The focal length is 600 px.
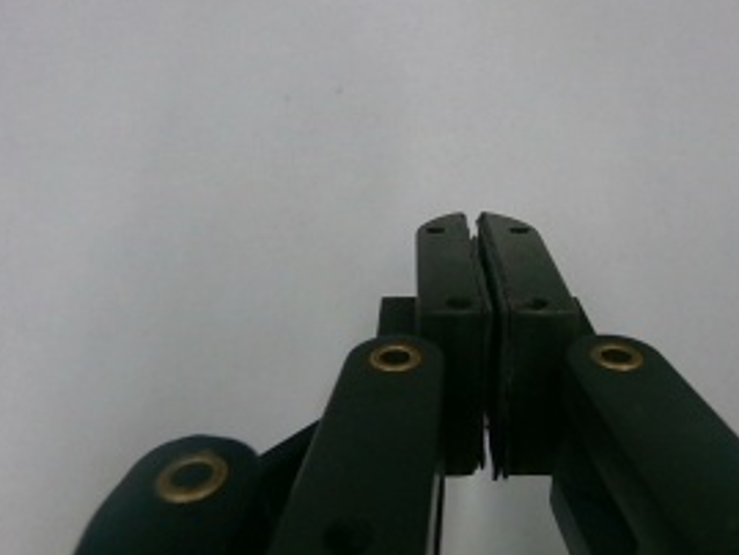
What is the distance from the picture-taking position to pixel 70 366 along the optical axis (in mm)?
135

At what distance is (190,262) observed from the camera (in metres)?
0.142

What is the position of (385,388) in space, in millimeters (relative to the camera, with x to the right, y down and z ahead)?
(2, 13, 69)

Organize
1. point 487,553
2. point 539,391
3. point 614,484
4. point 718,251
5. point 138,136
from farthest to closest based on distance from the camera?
point 138,136 > point 718,251 > point 487,553 > point 539,391 > point 614,484

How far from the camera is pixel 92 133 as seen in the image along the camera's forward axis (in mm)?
160

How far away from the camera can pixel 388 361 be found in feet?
0.251

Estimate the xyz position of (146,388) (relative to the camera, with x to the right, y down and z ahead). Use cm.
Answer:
(-4.6, 2.4, 13.1)

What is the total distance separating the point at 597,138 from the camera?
14.7 cm

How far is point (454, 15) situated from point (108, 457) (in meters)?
0.141

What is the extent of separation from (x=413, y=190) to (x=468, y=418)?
3.00 inches

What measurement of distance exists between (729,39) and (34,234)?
7.39 inches

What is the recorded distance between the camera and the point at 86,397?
0.432 ft

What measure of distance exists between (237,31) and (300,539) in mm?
153

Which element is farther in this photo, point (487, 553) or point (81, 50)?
point (81, 50)

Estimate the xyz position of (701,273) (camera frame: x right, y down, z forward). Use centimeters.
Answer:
(7.7, -0.1, 13.0)

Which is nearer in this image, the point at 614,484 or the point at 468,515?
the point at 614,484

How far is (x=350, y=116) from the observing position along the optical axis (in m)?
0.156

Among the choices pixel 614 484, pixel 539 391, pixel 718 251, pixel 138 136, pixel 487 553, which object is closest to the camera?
pixel 614 484

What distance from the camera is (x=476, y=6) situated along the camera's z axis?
0.168 m

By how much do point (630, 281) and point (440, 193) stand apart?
4.9 centimetres

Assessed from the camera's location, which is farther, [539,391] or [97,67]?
[97,67]

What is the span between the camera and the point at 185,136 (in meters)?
0.156

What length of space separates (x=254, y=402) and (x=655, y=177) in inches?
4.27
